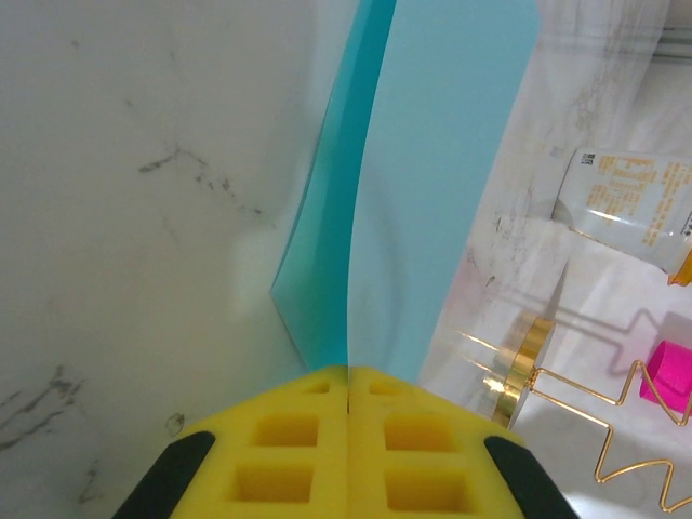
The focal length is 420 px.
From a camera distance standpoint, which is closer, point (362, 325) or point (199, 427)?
point (199, 427)

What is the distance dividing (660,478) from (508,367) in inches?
12.51

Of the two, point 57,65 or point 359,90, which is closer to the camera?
point 57,65

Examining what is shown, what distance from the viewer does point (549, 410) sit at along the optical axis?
64.0 centimetres

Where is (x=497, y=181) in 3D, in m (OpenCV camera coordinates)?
(0.068, -0.034, 0.186)

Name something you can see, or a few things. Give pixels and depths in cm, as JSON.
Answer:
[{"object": "paper", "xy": [433, 162], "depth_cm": 12.5}]

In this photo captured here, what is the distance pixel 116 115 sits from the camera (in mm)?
50

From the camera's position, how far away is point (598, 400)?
0.606m

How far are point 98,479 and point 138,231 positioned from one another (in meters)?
0.041

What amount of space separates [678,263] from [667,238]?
0.019m

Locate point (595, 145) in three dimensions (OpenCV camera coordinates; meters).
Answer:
(0.245, -0.110, 0.409)

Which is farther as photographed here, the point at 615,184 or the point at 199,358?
the point at 615,184

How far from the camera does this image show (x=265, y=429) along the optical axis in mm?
70

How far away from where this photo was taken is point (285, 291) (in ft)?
0.293

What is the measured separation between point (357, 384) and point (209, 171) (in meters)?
0.046

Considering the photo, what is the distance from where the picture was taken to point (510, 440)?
0.061 metres

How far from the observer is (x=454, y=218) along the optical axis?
15.6 cm

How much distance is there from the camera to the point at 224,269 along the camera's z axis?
73 mm
